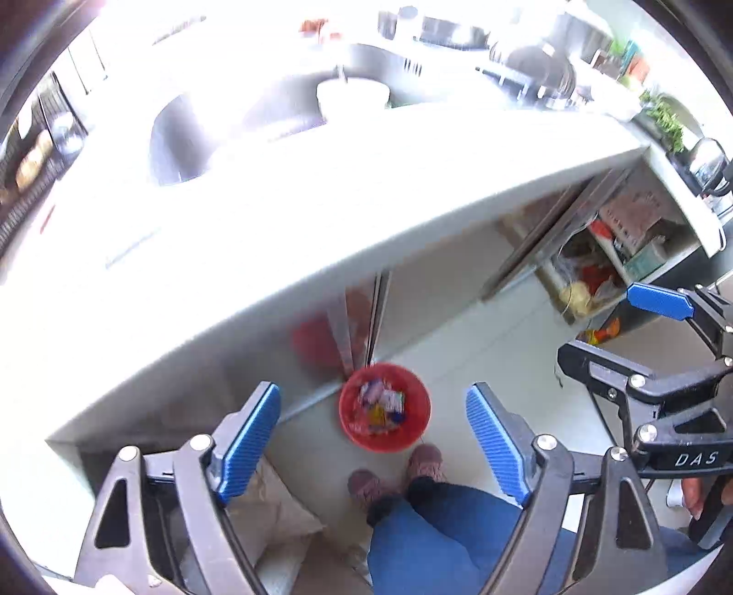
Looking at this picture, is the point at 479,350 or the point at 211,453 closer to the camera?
the point at 211,453

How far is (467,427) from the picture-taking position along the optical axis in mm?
811

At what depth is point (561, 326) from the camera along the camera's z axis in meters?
0.960

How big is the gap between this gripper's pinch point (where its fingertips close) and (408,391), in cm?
63.8

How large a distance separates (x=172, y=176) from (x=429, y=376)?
0.854m

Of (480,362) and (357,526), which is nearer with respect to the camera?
(357,526)

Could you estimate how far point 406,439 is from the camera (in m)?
0.628

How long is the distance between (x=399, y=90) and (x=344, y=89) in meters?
0.106

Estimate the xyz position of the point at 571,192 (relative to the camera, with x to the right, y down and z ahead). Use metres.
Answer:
(0.408, -0.232, 0.425)

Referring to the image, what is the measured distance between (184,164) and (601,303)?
1.250 metres

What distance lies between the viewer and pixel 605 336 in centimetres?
76.1

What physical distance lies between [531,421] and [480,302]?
48.4cm

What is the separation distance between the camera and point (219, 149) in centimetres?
42.1

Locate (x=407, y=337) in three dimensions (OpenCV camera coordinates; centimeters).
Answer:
(10.5, 8.5, 78.6)

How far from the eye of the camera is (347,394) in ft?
2.119

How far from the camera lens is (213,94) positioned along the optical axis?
12.65 inches

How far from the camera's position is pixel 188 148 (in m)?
0.358

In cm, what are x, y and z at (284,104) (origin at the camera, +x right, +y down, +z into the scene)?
(-17.0, -39.8, 42.3)

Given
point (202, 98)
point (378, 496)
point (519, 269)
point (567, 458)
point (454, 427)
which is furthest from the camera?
point (454, 427)

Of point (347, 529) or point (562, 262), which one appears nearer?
point (347, 529)

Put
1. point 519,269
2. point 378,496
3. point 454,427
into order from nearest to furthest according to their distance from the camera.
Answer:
point 378,496
point 519,269
point 454,427

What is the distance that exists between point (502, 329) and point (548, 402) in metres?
0.342

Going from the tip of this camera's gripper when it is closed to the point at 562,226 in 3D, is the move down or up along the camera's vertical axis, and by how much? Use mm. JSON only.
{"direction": "up", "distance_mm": 225}

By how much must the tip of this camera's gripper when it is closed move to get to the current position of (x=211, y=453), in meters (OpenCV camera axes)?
(-0.050, 0.012, -0.061)

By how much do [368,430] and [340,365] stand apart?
279 millimetres

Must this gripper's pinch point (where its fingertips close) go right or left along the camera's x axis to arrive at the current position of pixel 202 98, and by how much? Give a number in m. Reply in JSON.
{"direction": "left", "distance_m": 0.291}

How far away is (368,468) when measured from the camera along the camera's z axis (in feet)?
2.470
